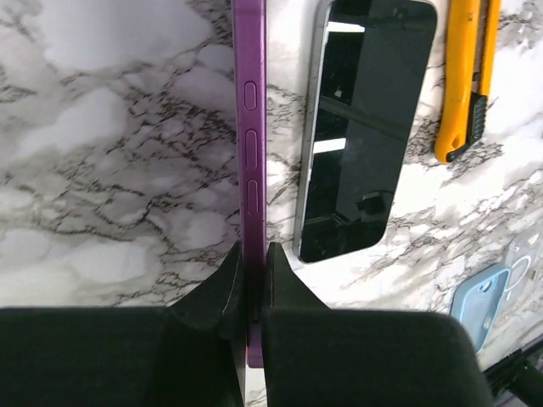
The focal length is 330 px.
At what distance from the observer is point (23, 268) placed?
0.14 m

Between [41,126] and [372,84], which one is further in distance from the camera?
[372,84]

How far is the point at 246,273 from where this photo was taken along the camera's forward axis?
11.1cm

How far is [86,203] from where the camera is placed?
0.451ft

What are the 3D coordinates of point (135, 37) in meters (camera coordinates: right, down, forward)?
(-0.051, -0.062, 0.121)

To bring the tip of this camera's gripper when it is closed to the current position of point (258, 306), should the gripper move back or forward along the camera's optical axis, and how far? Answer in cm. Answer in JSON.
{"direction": "back", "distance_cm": 3.4}

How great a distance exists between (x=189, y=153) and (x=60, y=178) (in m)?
0.05

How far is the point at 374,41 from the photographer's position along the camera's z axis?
16.0 centimetres

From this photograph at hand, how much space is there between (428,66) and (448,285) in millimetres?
230

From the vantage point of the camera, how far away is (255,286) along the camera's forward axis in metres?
0.11

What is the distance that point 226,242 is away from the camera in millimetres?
180

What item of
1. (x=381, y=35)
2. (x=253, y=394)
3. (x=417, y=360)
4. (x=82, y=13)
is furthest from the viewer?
(x=253, y=394)

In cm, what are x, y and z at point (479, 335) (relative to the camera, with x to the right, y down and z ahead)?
(27.7, 17.2, 44.3)

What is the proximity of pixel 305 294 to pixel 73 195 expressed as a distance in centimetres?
10.5

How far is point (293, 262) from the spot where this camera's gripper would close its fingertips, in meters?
0.07

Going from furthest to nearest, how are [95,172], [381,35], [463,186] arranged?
[463,186] → [381,35] → [95,172]

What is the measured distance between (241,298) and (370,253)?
6.88 inches

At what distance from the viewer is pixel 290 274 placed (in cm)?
10.4

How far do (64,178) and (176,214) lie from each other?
0.05m

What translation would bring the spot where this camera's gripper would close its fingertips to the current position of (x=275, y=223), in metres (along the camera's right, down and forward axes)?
(0.007, -0.010, 0.041)

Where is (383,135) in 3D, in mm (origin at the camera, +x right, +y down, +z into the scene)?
(62, -41, 189)

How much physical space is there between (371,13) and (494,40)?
9.0 centimetres

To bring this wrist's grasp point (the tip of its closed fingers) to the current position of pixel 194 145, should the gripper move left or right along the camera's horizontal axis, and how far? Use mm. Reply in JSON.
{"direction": "left", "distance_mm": 29}

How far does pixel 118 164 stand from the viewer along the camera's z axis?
0.14 meters

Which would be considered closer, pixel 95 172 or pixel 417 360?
pixel 417 360

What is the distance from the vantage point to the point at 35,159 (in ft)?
0.40

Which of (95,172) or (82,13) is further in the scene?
(95,172)
